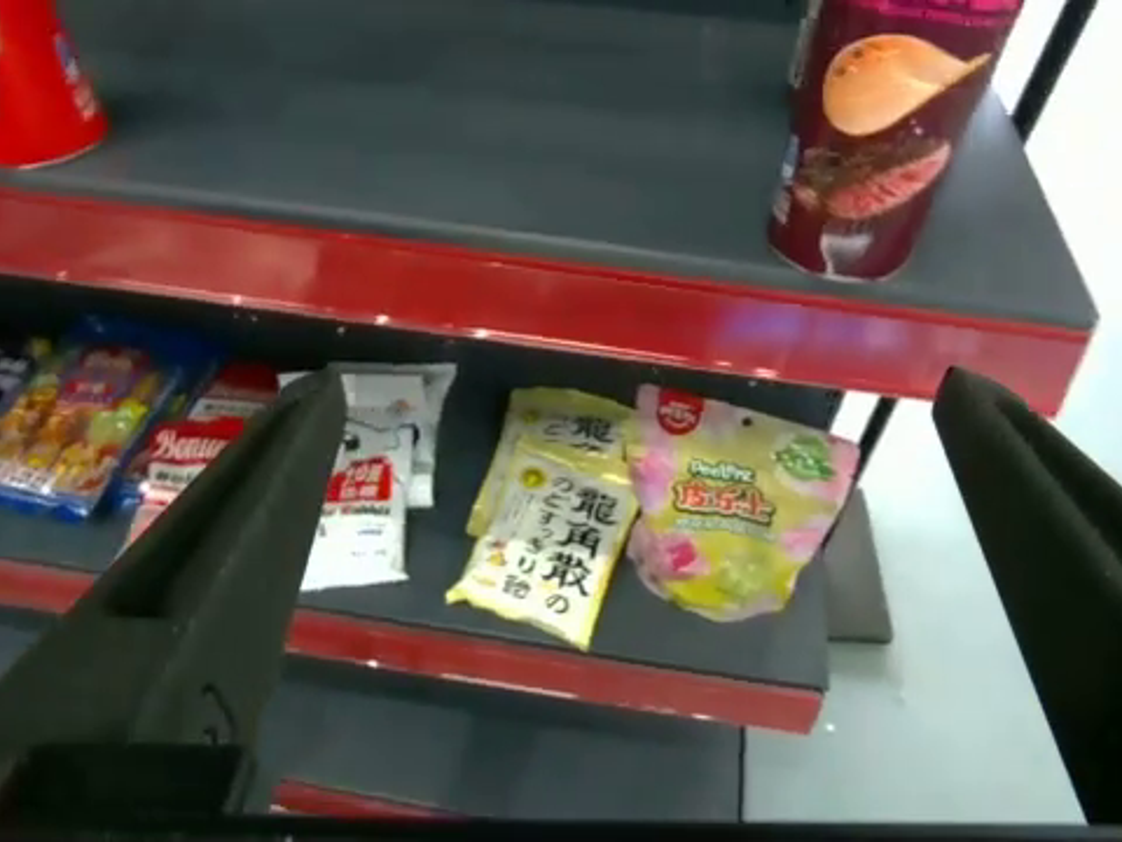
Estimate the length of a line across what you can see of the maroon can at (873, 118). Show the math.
True size ≈ 6.4 cm
Opposite edges: (795, 85), (950, 151)
Size in the image = sqrt((950 - 795)^2 + (151 - 85)^2) = 168 px
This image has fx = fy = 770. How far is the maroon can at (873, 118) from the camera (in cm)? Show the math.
Distance from the camera = focal length * true size / size in the image = 770 * 6.4 / 168 = 29.3 cm
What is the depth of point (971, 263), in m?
0.35
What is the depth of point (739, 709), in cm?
67.8
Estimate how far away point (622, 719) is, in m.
1.02
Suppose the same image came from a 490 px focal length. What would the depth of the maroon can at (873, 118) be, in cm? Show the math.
Distance from the camera = focal length * true size / size in the image = 490 * 6.4 / 168 = 18.7 cm
